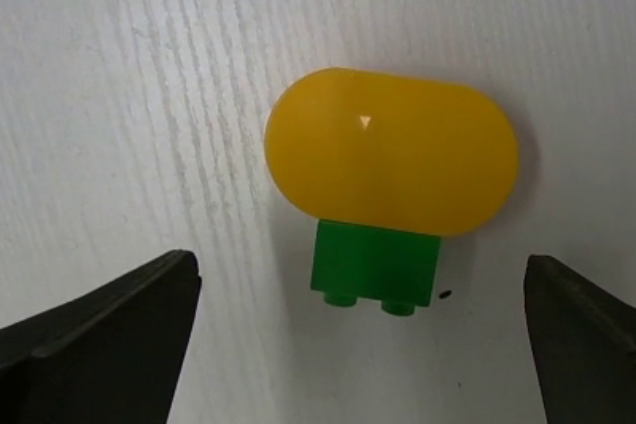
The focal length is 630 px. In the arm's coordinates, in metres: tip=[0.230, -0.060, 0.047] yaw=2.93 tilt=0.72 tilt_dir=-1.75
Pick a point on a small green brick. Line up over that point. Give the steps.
Small green brick: pixel (377, 264)
Going straight down, the gripper lands at: (362, 254)
Error right in the picture ≈ 0.004 m
Error up in the picture ≈ -0.003 m
Picture right, in the arm's axes = (cos(yaw), sin(yaw)) = (cos(2.93), sin(2.93)) = (-0.978, 0.210)
Picture up, in the arm's axes = (-sin(yaw), cos(yaw)) = (-0.210, -0.978)
Move = error right · picture right + error up · picture up = 0.004 · (-0.978, 0.210) + (-0.003) · (-0.210, -0.978) = (-0.003, 0.004) m
Goal = tip + move = (0.230, -0.060) + (-0.003, 0.004) = (0.227, -0.056) m
Length of the move = √((-0.003)² + 0.004²) = 0.005 m
Lined up to begin with (within 0.02 m)? 0.005 < 0.02, so yes
